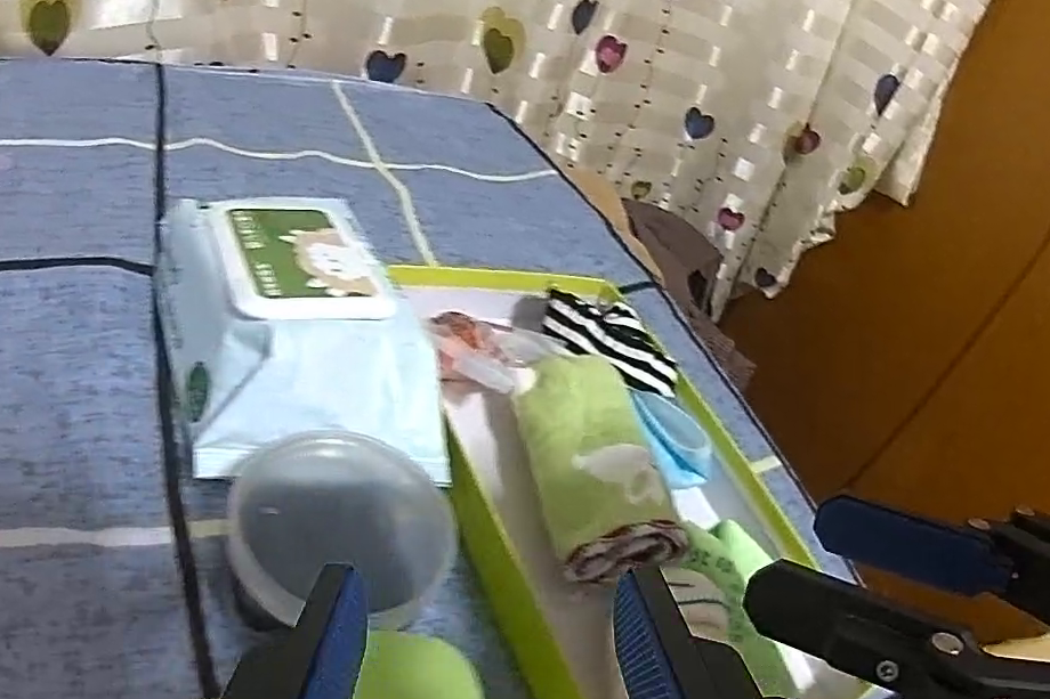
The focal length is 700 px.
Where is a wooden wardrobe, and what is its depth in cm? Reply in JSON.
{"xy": [1049, 352], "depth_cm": 72.9}
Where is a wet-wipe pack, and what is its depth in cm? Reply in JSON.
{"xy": [289, 332], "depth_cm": 23.8}
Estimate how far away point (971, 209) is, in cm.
81.4
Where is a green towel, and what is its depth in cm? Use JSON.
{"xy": [605, 502], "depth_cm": 27.3}
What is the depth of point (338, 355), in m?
0.249
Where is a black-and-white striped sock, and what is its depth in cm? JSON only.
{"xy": [587, 326], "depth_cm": 36.0}
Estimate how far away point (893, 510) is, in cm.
17.1
